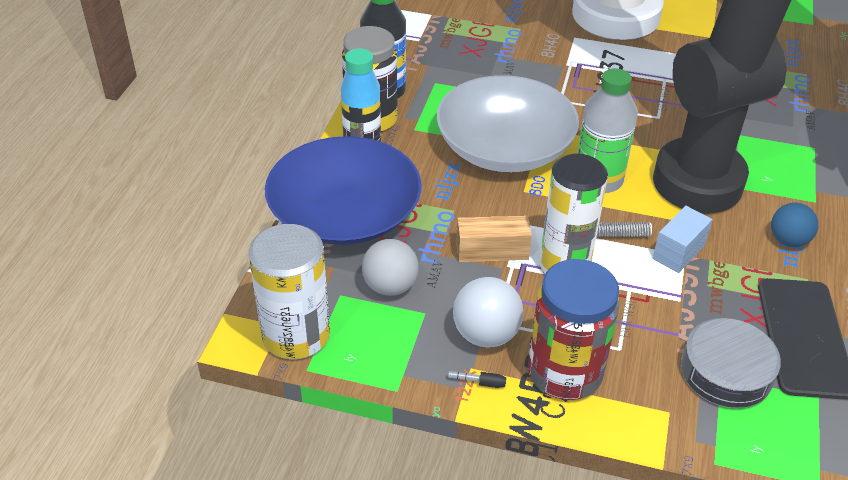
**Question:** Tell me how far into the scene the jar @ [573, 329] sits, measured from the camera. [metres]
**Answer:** 0.84 m

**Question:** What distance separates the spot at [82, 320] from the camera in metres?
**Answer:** 2.10 m

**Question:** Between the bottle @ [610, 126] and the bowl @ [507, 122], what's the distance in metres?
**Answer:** 0.18 m

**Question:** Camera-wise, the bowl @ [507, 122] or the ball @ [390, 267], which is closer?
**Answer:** the ball

